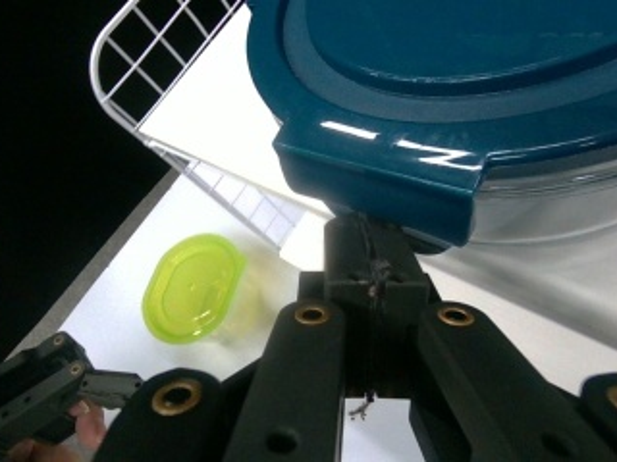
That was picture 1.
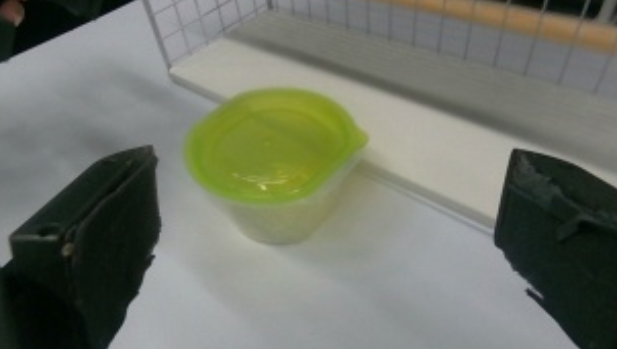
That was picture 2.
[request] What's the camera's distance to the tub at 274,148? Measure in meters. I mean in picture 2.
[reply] 0.272
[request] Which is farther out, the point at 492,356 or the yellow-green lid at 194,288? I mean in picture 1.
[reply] yellow-green lid at 194,288
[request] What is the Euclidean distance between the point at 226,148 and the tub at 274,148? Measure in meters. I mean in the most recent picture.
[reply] 0.031
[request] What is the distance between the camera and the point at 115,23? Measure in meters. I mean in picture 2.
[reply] 0.556
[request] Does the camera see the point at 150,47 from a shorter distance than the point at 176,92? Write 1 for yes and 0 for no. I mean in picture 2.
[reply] 0
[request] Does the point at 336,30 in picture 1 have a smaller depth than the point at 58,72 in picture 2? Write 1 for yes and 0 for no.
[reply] 1
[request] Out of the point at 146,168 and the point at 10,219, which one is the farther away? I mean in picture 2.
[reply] point at 10,219
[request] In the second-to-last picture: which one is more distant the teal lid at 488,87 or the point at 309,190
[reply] point at 309,190
